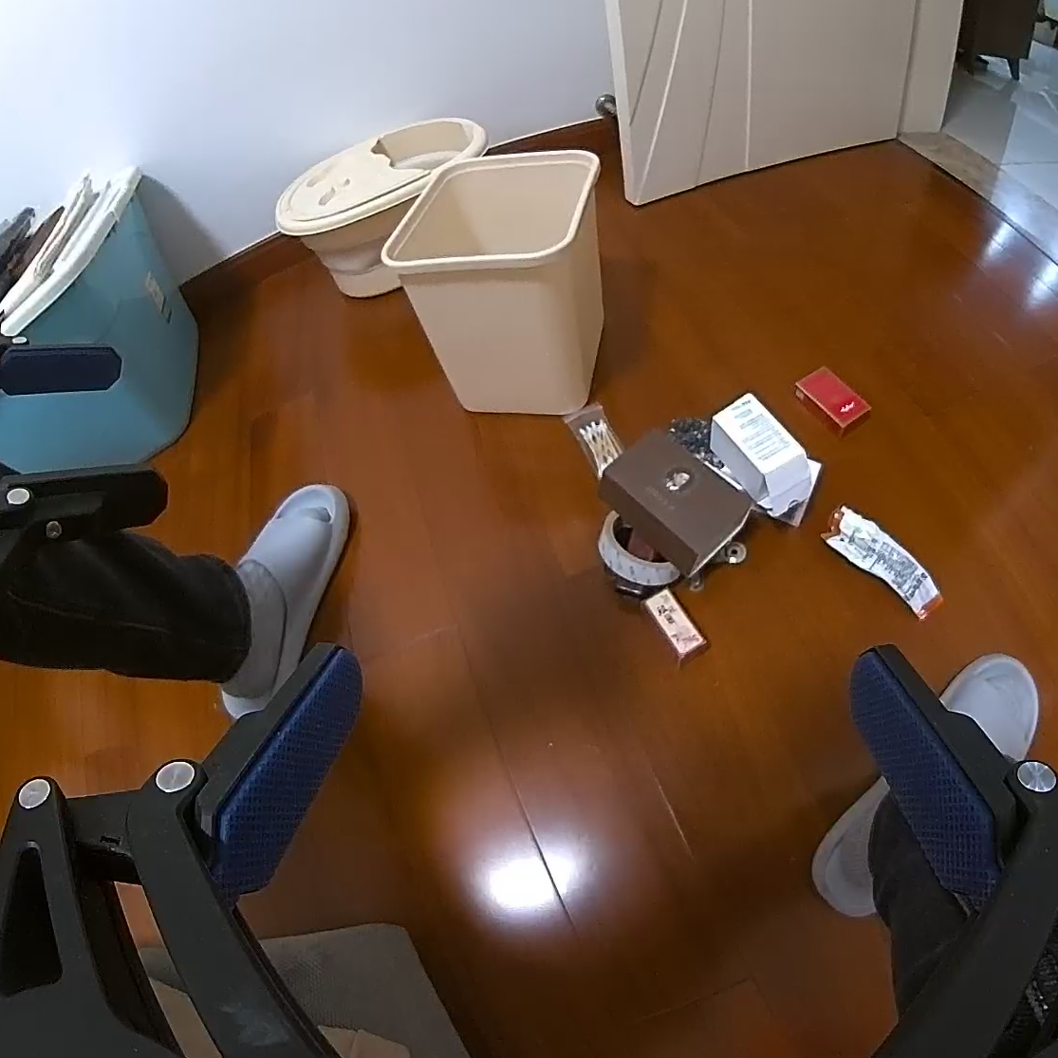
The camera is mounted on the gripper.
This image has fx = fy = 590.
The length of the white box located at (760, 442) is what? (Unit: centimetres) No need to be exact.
12 centimetres
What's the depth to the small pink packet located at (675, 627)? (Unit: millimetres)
546 millimetres
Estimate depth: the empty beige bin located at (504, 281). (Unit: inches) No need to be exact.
22 inches
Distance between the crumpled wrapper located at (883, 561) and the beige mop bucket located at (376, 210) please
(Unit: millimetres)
818 millimetres
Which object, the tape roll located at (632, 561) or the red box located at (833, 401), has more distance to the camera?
the red box
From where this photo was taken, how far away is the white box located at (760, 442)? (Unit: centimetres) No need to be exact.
55 centimetres
